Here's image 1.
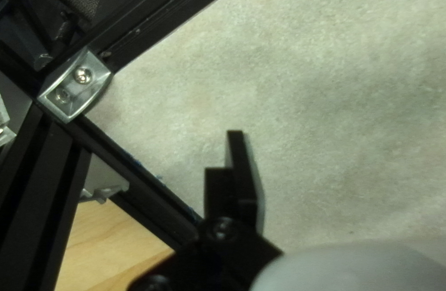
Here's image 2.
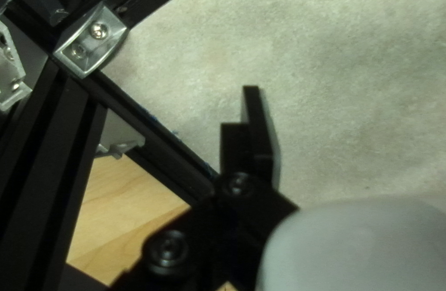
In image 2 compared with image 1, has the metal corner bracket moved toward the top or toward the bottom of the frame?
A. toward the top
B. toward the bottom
A
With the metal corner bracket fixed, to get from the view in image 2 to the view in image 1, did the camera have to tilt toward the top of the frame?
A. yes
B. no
A
